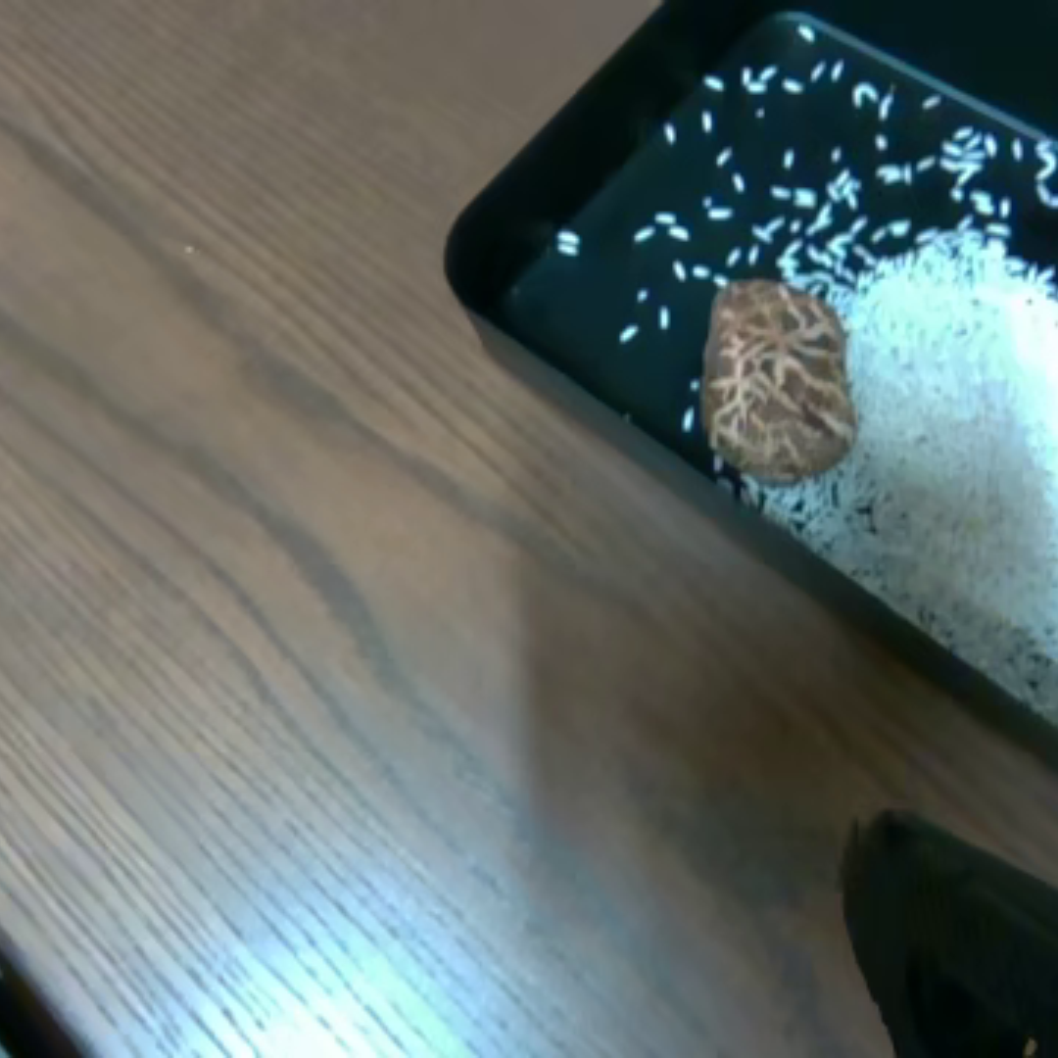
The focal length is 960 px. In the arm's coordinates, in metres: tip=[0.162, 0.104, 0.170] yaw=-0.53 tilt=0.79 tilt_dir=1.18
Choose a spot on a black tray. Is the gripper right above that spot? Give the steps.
Black tray: pixel (1044, 69)
Going straight down, the gripper lands at: (481, 855)
Gap right in the image ≈ 0.177 m
Gap up in the image ≈ 0.226 m
Image right, in the arm's axes = (cos(yaw), sin(yaw)) = (cos(-0.53), sin(-0.53)) = (0.863, -0.506)
Image up, in the arm's axes = (-sin(yaw), cos(yaw)) = (0.506, 0.863)
Move = gap right * image right + gap up * image up = 0.177 * (0.863, -0.506) + 0.226 * (0.506, 0.863) = (0.267, 0.105) m
Target = tip + move = (0.162, 0.104) + (0.267, 0.105) = (0.429, 0.209) m
Length of the move = sqrt(0.267^2 + 0.105^2) = 0.287 m
Lined up (within 0.02 m)? 0.287 >= 0.02, so no
